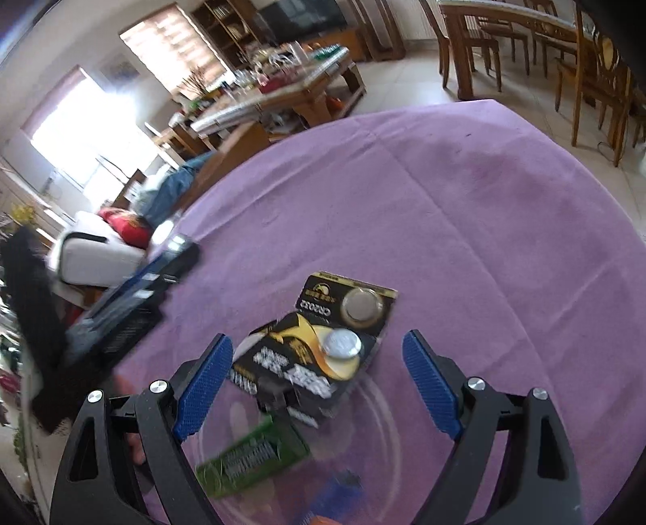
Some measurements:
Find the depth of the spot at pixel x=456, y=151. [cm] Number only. 15.3
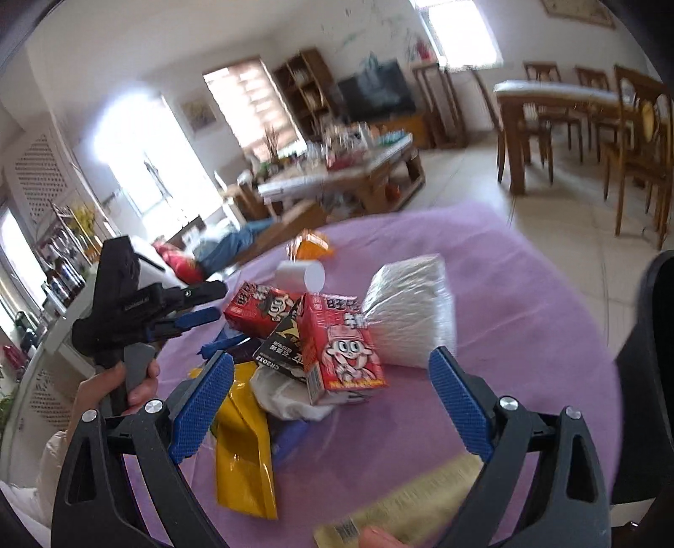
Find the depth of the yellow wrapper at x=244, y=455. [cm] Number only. 16.6
